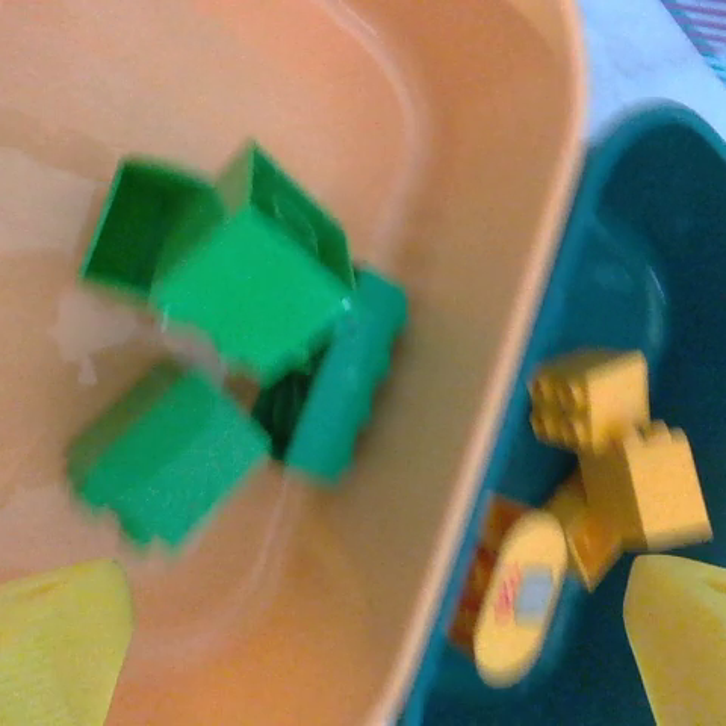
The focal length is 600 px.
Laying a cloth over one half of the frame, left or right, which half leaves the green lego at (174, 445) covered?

left

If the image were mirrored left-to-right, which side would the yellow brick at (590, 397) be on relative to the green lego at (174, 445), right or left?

left

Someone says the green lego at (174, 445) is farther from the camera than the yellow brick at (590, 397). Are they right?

no

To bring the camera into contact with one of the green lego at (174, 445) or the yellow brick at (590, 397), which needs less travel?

the green lego

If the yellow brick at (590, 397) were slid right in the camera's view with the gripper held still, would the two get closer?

no

